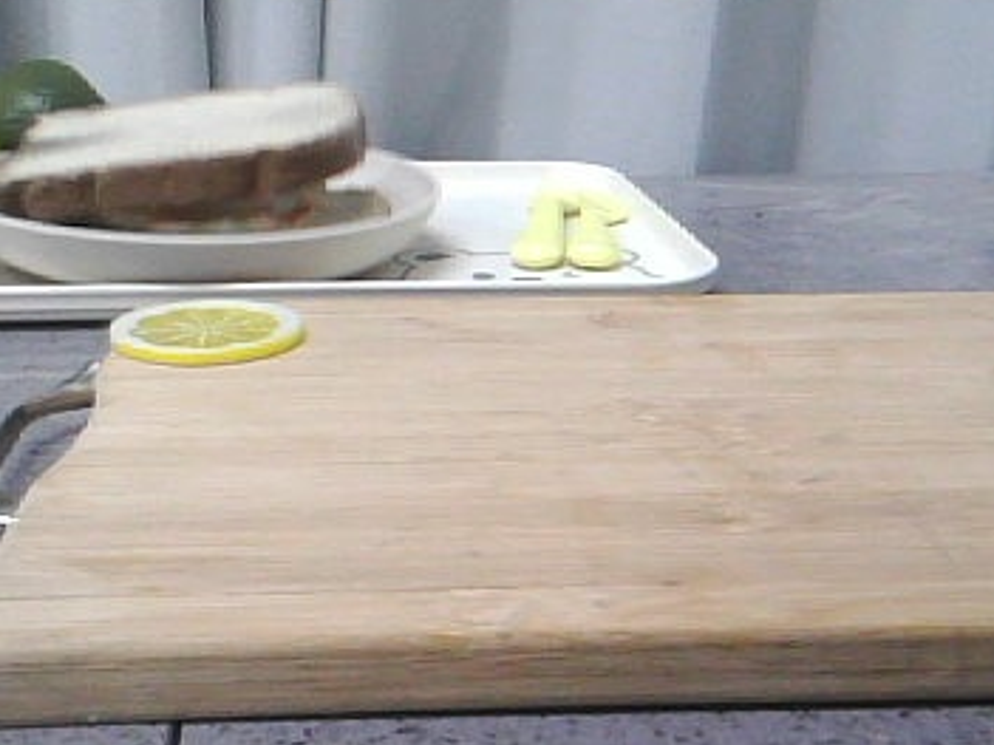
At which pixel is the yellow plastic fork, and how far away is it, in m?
(536, 247), 0.563 m
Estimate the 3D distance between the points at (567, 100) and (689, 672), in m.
0.64
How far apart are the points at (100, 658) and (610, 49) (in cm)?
65.1
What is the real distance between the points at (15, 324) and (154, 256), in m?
0.06
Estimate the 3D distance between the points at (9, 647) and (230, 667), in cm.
3.9
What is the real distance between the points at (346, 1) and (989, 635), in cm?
61.5
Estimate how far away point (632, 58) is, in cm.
79.9
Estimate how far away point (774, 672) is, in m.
0.26
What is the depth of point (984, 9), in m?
0.79
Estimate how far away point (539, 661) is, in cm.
25.5
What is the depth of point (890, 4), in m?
0.82
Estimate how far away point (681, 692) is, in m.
0.26
